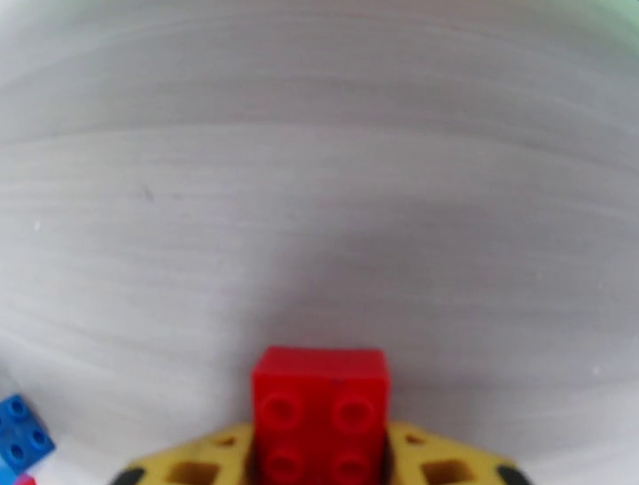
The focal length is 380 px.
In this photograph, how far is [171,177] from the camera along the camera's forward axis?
3.86 inches

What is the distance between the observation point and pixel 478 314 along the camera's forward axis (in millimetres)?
92

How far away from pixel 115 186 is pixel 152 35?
5.1 cm

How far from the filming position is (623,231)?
0.09m

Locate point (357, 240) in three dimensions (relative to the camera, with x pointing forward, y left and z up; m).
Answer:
(0.094, -0.010, 0.001)

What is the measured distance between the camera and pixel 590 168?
0.283 feet

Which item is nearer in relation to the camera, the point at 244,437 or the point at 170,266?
the point at 244,437

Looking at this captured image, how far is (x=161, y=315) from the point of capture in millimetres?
101

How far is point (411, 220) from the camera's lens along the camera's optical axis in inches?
3.64

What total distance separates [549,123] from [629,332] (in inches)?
2.97

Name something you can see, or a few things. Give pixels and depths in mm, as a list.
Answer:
- red studded brick [320,407]: 74 mm

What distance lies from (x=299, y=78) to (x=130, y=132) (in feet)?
0.18

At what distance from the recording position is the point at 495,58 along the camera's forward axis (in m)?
0.09

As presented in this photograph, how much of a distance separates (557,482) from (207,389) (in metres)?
0.13

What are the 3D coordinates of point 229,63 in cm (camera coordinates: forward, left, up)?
(9.5, 2.6, 5.2)

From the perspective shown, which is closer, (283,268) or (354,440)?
(354,440)

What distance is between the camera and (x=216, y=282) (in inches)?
3.87
